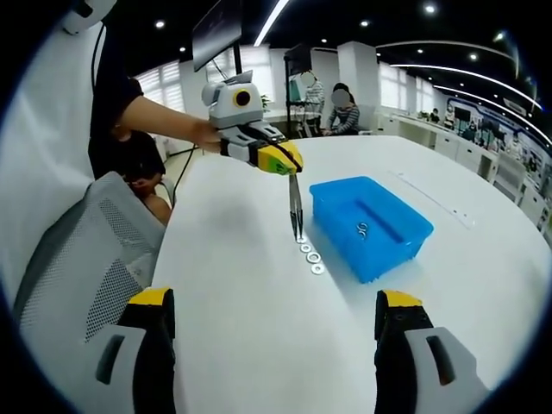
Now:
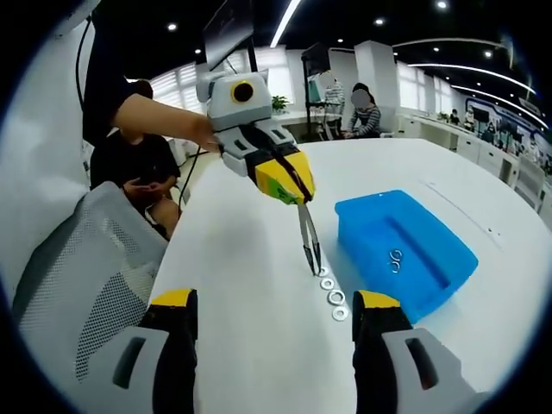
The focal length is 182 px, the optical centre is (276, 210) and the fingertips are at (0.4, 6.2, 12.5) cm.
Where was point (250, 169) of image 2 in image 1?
[252, 153]
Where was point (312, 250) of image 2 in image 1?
[297, 216]
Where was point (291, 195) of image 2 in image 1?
[288, 166]
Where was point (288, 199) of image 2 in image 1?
[284, 171]
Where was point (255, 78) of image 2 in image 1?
[251, 87]
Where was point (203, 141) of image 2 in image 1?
[200, 141]
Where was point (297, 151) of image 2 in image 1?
[287, 141]
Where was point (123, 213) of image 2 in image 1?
[126, 201]
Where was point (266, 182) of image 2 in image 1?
[267, 160]
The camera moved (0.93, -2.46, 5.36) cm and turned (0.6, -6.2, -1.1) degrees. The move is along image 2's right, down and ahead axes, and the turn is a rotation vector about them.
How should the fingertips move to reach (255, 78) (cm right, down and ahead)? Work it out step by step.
In image 1: (251, 87)
Lens distortion: too large to triangulate
Depth by eye ≈ 16.3 cm
Right of the camera ≈ -2.4 cm
Down from the camera ≈ -14.8 cm
Offset = (right, down, depth) - fingertips = (-2.4, -14.8, 16.3) - (0.4, 6.2, 12.5) = (-2.8, -21.0, 3.8) cm
If I closed now, would that point be between the fingertips? no
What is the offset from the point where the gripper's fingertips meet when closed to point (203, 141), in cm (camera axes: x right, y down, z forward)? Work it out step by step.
In image 1: (200, 141)
Lens distortion: too large to triangulate
Depth by eye ≈ 23.4 cm
Right of the camera ≈ -10.6 cm
Down from the camera ≈ -9.9 cm
Offset = (right, down, depth) - fingertips = (-10.6, -9.9, 23.4) - (0.4, 6.2, 12.5) = (-11.0, -16.1, 10.9) cm
If I closed now, would that point be between the fingertips? no
